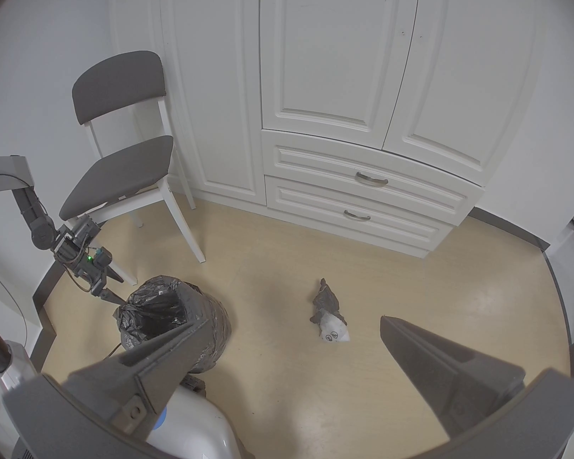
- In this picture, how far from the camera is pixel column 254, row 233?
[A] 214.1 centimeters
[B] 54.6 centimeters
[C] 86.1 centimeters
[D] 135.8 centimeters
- C
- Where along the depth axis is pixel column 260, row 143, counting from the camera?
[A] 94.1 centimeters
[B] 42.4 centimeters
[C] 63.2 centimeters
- C
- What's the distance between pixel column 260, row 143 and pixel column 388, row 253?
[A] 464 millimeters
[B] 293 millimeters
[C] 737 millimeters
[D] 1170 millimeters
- C
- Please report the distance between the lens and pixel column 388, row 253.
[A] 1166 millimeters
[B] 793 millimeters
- B
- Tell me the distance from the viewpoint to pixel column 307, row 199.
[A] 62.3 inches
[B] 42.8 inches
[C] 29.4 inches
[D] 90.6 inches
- C
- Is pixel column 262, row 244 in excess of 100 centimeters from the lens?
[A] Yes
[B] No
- B
